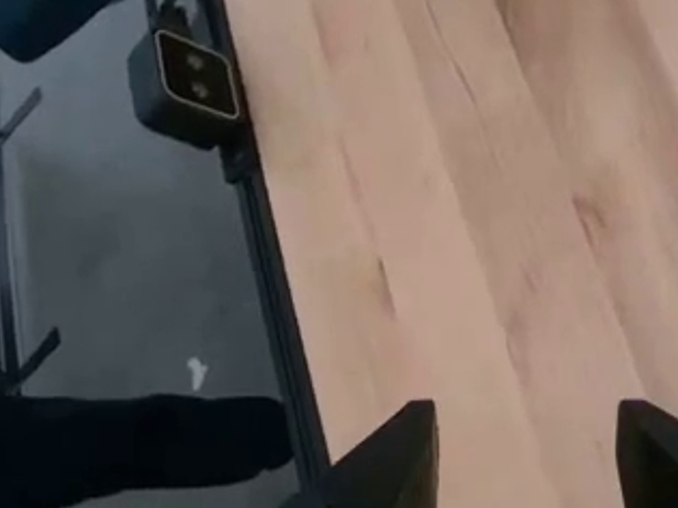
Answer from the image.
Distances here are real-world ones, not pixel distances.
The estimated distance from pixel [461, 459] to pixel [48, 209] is 84.3 inches.
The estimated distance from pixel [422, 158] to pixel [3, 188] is 93.4 inches.
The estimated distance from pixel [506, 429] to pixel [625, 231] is 3.5 inches.
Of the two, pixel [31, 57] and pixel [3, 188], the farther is pixel [3, 188].
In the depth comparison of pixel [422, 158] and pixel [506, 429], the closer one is pixel [506, 429].
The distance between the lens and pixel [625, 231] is 9.6 inches.
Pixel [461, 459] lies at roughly 10.7 inches from the camera.
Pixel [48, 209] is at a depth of 87.2 inches.
